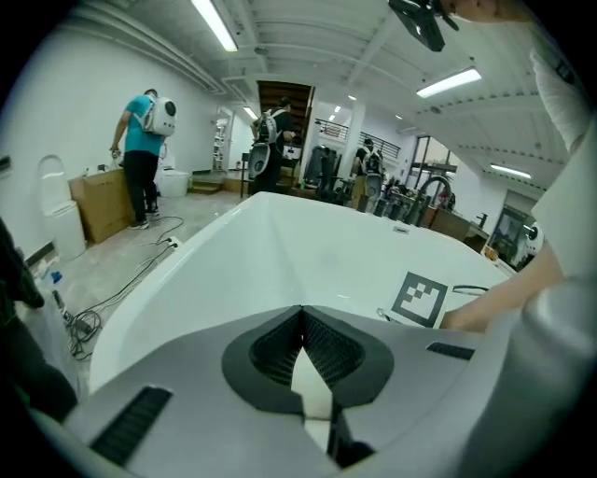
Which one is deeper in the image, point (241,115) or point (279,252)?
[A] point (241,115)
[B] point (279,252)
[A] point (241,115)
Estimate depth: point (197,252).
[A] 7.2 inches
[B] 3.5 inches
[A] 7.2 inches
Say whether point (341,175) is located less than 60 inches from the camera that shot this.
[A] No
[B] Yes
[A] No
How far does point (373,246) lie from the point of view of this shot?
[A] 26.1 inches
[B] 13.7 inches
[A] 26.1 inches
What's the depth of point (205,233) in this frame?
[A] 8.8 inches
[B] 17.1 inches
[A] 8.8 inches
